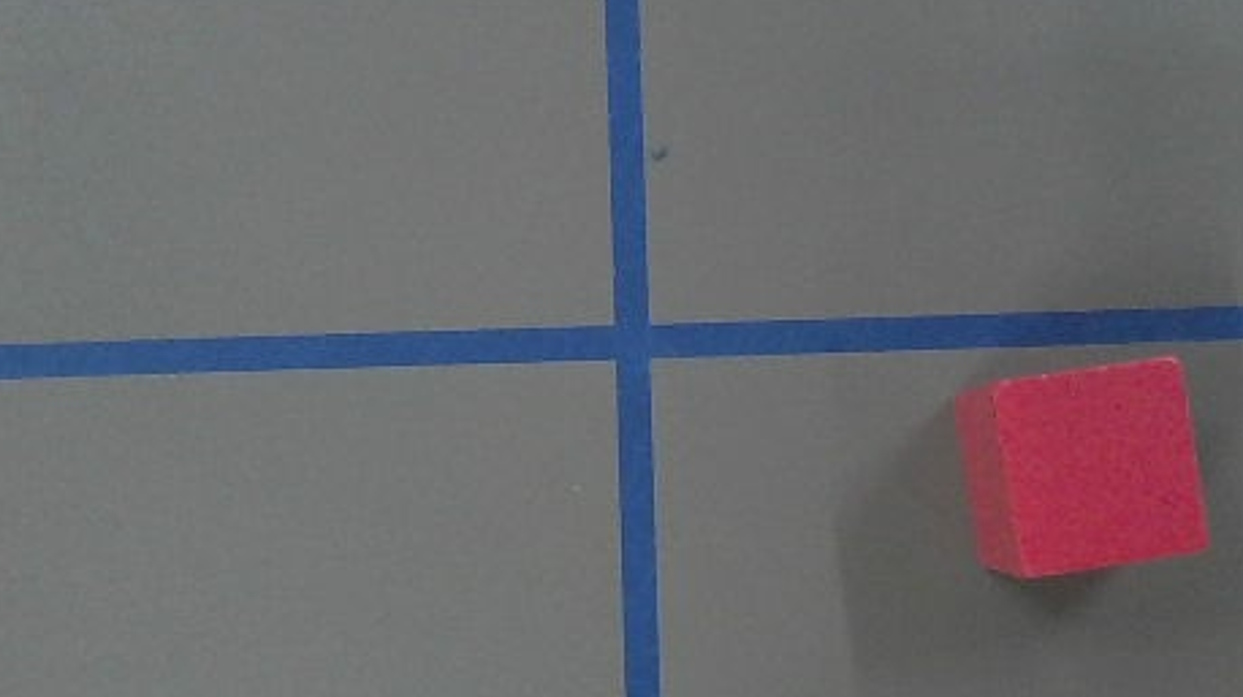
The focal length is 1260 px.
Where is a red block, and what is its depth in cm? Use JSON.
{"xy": [1084, 473], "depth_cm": 32.1}
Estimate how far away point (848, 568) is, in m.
0.369
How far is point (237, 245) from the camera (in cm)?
36.9
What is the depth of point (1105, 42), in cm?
37.5
